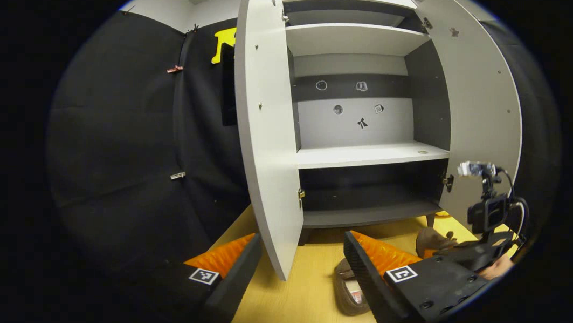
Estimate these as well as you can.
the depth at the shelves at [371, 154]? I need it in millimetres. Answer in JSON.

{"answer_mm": 452}

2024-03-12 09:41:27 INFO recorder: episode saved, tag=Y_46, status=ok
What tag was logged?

Y_46

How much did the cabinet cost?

Can't tell from the photo.

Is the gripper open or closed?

The gripper is open.

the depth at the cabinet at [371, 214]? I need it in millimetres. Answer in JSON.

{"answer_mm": 466}

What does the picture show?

A gripper with orange fingertips is in front of an open white and dark grey cabinet with empty shelves, with black curtains around it and a yellowish floor below.

